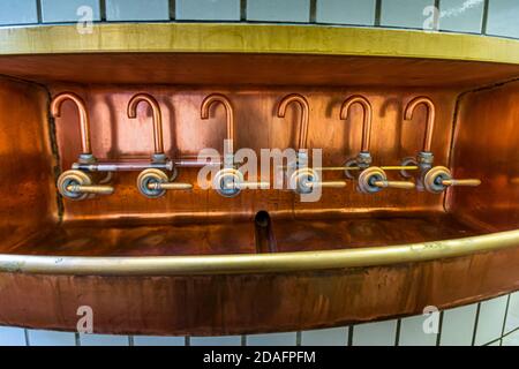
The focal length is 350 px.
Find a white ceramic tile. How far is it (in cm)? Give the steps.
Position in the image: (158, 340)
Edges: (134, 340), (185, 341)
Size in the image = sqrt((185 - 134)**2 + (341 - 340)**2) = 51 px
Actual size ~ 15.2 cm
Distance from the camera = focal length * actual size / size in the image = 350 * 15.2 / 51 = 104.3 cm
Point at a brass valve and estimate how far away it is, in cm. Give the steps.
Position in the image: (158, 183)
Edges: (137, 181), (192, 187)
Size in the image = sqrt((192 - 137)**2 + (187 - 181)**2) = 55 px
Actual size ~ 15.4 cm
Distance from the camera = focal length * actual size / size in the image = 350 * 15.4 / 55 = 98.0 cm
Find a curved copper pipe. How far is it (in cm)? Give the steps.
Position in the image: (82, 117)
Edges: (61, 93), (91, 152)
Size in the image = sqrt((91 - 61)**2 + (152 - 93)**2) = 66 px
Actual size ~ 18.5 cm
Distance from the camera = focal length * actual size / size in the image = 350 * 18.5 / 66 = 98.1 cm
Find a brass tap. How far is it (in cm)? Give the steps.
Position in the image: (156, 174)
Edges: (143, 93), (163, 195)
Size in the image = sqrt((163 - 143)**2 + (195 - 93)**2) = 104 px
Actual size ~ 29.2 cm
Distance from the camera = focal length * actual size / size in the image = 350 * 29.2 / 104 = 98.3 cm
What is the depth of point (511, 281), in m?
0.790
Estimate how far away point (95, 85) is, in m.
1.016
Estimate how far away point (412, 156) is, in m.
1.150
